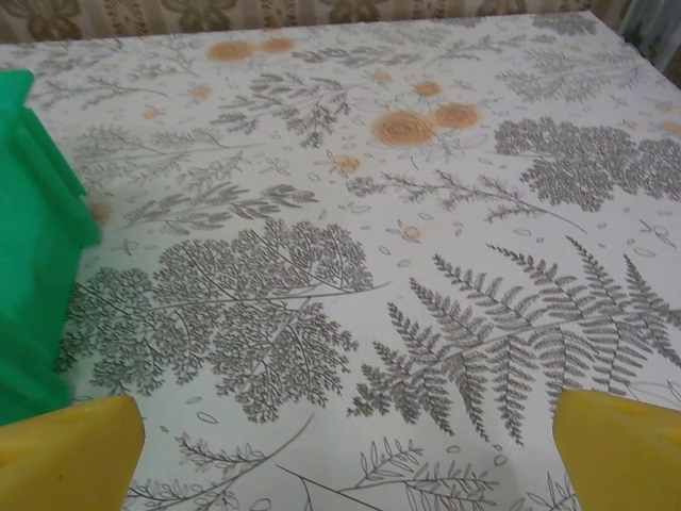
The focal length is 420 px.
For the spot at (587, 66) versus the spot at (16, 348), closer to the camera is the spot at (16, 348).
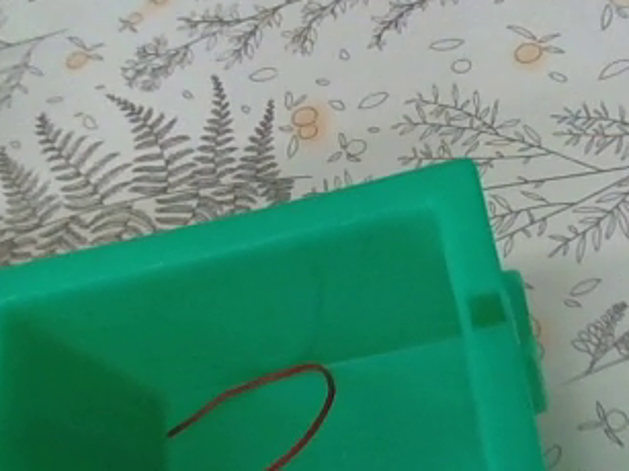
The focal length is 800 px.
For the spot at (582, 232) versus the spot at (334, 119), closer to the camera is the spot at (582, 232).
